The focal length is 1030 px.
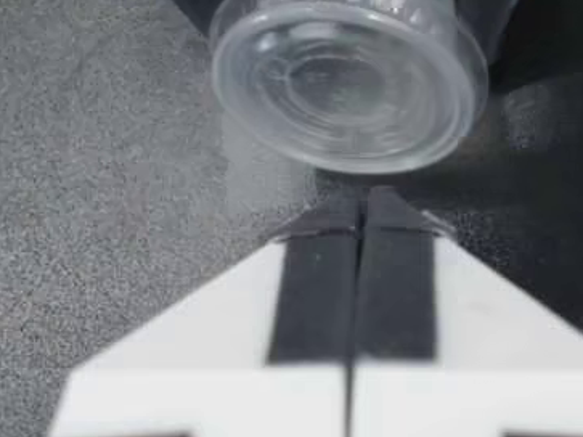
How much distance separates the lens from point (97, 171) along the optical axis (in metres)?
0.212

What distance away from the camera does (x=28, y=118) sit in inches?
8.71

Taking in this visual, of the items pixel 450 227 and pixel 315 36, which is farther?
pixel 450 227

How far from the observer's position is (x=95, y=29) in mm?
221

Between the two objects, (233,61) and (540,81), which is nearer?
(233,61)

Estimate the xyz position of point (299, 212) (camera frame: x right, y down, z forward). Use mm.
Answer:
(2, -1, 193)

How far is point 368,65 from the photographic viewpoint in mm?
137

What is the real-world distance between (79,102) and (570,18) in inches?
4.00

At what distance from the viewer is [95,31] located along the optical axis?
220 millimetres

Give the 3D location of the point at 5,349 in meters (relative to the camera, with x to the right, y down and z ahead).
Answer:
(-0.057, 0.026, 0.209)

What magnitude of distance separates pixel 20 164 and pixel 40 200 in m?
0.010

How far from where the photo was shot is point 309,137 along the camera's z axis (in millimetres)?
155

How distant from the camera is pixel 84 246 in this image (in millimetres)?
208

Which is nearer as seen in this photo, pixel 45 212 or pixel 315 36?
pixel 315 36

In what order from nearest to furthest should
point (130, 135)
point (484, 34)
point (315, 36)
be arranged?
point (315, 36) → point (484, 34) → point (130, 135)

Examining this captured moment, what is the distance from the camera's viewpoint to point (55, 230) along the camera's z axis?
211 millimetres

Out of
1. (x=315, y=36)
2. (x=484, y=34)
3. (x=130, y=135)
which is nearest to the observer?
(x=315, y=36)

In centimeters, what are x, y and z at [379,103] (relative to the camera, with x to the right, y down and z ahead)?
(1.3, -1.6, 14.5)

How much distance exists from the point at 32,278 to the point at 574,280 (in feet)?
0.353

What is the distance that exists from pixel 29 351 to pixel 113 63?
0.062 m

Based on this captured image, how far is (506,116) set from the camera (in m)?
0.183

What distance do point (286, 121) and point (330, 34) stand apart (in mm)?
22
